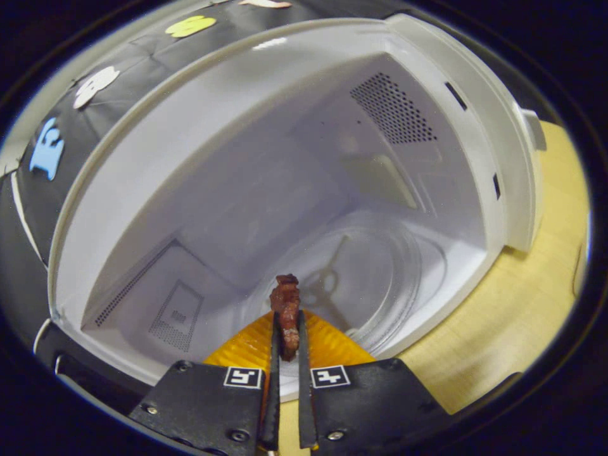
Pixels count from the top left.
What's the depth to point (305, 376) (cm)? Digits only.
6.4
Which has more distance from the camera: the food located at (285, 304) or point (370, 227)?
point (370, 227)
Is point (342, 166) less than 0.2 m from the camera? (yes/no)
no
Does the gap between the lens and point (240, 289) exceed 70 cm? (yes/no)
no
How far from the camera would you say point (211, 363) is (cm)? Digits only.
6.7
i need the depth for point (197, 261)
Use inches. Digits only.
12.0
